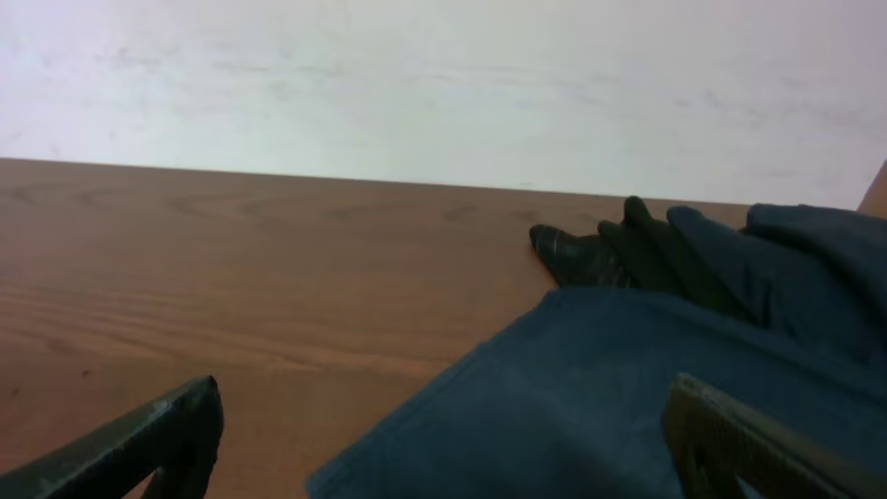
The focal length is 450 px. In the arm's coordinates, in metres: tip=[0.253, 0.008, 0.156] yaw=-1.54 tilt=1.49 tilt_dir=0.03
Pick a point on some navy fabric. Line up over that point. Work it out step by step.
Navy fabric: at (796, 295)
Going straight down, the gripper lands: below the picture
Gap right in the picture: about 0.273 m
Gap up in the picture: about 0.214 m
Picture right, in the arm's axes = (cos(yaw), sin(yaw)) = (cos(-1.54), sin(-1.54)) = (0.031, -1.000)
Picture up, in the arm's axes = (-sin(yaw), cos(yaw)) = (1.000, 0.031)
Move = gap right * picture right + gap up * picture up = 0.273 * (0.031, -1.000) + 0.214 * (1.000, 0.031) = (0.222, -0.266) m
New position = tip + move = (0.253, 0.008) + (0.222, -0.266) = (0.475, -0.258) m
Distance to move = sqrt(0.222^2 + (-0.266)^2) = 0.346 m
Lined up before the move (within 0.02 m)? 0.346 >= 0.02, so no
